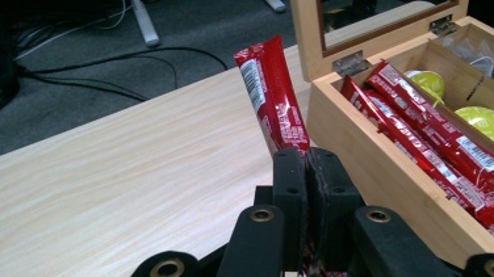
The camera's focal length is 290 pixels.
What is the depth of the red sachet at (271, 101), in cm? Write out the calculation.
Physical span: about 2.0 cm
Endpoints: (253, 108), (294, 93)
Span in the image = sqrt((294 - 253)^2 + (108 - 93)^2) = 44 px
Distance from the camera = focal length * physical span / span in the image = 290 * 2.0 / 44 = 13.2 cm
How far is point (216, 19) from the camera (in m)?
1.622
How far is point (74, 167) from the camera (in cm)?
30.1
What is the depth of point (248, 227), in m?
0.068
